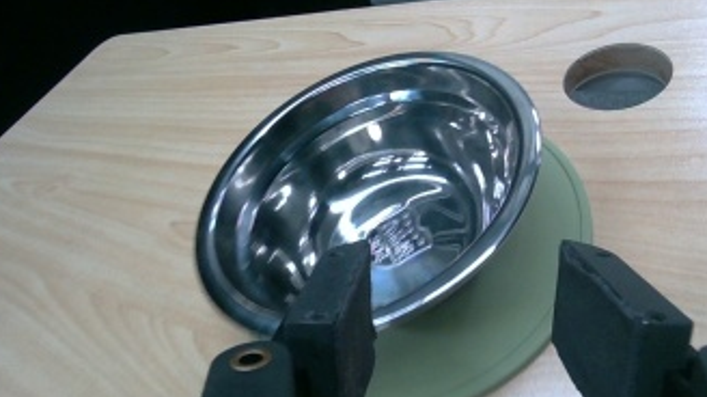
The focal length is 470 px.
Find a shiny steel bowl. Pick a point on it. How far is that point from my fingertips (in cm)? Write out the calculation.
Where the fingertips would meet: pixel (460, 279), depth: about 11.2 cm
Shiny steel bowl: pixel (391, 160), depth: about 21.8 cm
Forward = object depth - fingertip depth = 21.8 - 11.2 = 10.6 cm
Right of the fingertips: about -2.4 cm
Down from the fingertips: about -4.9 cm
Straight-line distance = sqrt(forward^2 + right^2 + down^2) = sqrt(10.6^2 + (-2.4)^2 + (-4.9)^2) = 11.9 cm
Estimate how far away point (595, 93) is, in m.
0.234
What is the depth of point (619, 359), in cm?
7.6
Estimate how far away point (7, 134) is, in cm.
45.5
